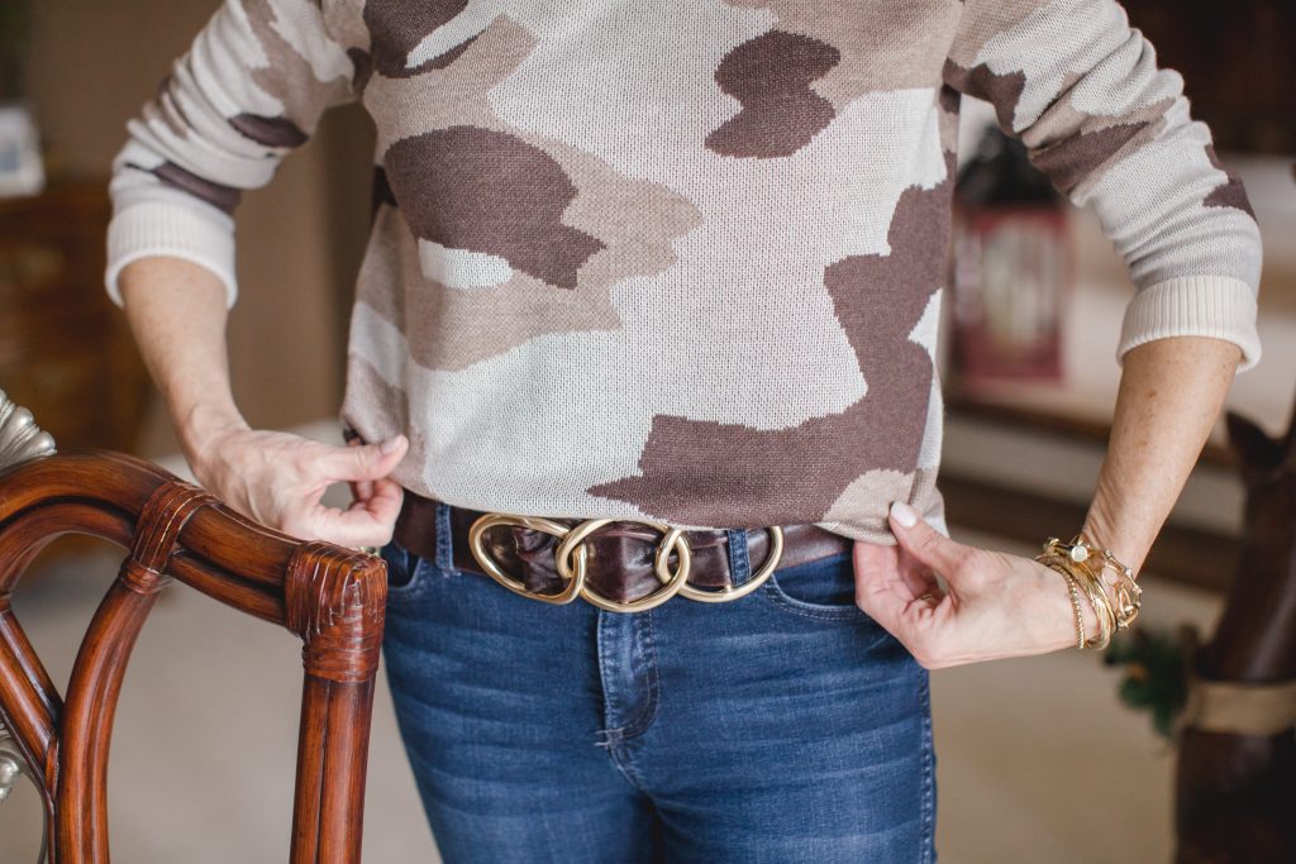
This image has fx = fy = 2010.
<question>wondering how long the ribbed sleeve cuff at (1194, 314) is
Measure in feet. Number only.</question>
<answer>0.3</answer>
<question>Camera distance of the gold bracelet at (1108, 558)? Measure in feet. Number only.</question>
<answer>4.3</answer>
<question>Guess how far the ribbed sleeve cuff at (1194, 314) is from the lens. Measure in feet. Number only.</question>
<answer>4.2</answer>
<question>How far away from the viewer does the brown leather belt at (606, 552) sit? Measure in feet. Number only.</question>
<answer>4.3</answer>
